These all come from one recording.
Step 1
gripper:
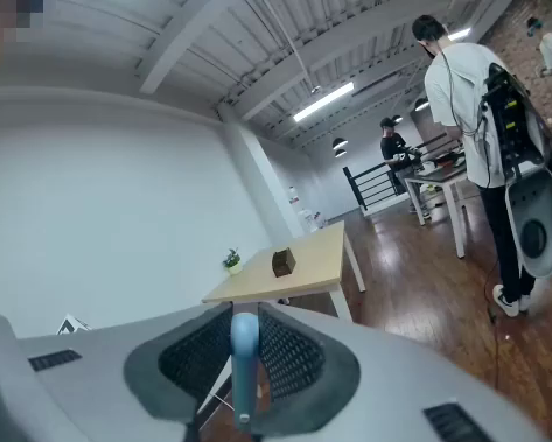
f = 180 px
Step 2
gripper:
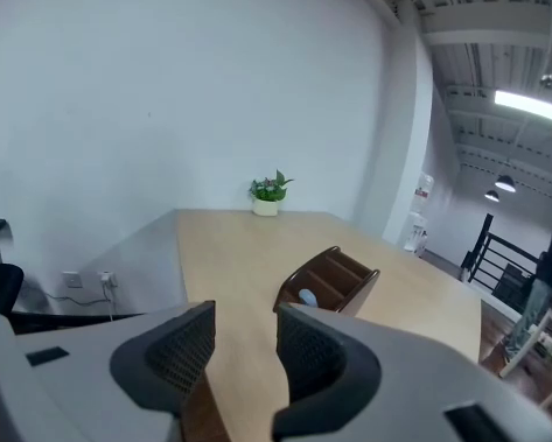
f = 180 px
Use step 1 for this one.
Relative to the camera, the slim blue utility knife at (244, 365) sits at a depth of 0.1 m.
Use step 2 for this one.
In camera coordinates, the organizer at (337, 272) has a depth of 0.3 m.
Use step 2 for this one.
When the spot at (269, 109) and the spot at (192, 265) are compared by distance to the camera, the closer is the spot at (192, 265).
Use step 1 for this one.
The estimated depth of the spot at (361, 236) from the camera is 2.9 m.
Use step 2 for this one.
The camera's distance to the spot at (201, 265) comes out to 0.4 m.
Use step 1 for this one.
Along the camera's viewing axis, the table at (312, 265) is 1.0 m out.
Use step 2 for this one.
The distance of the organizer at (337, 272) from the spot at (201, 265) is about 0.3 m.
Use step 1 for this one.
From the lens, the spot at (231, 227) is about 1.8 m away.
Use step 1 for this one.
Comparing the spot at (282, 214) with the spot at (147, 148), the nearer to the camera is the spot at (147, 148).
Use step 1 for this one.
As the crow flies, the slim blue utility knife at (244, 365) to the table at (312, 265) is 0.9 m.
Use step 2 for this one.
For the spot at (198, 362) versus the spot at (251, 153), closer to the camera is the spot at (198, 362).
